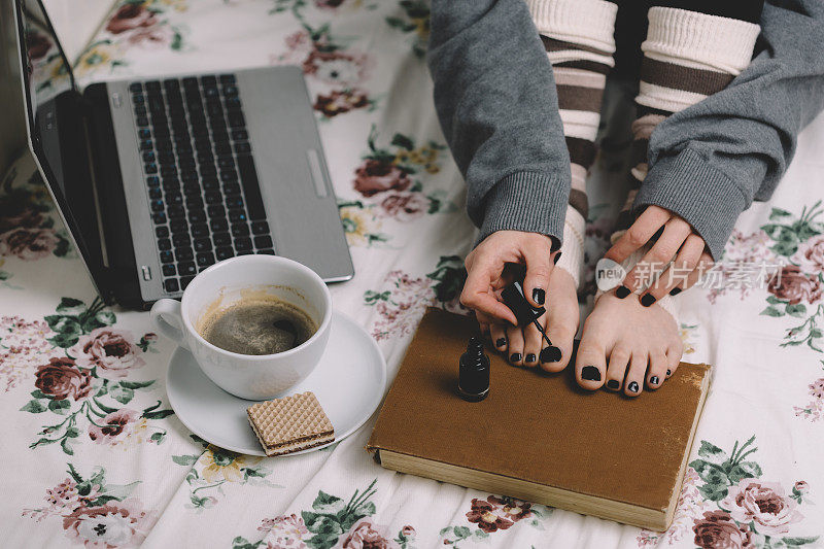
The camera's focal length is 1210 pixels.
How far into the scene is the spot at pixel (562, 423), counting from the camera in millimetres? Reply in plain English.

From the lens, the spot at pixel (562, 423) is about 921 millimeters away.

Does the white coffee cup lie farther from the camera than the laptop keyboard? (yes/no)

No.

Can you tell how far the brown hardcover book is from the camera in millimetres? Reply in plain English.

From where the picture was taken, the brown hardcover book is about 914 millimeters away.

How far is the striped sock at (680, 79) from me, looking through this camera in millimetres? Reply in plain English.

The z-distance from the camera to the striped sock at (680, 79) is 1096 millimeters.

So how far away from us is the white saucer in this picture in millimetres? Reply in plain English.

The white saucer appears at a camera distance of 959 millimeters.

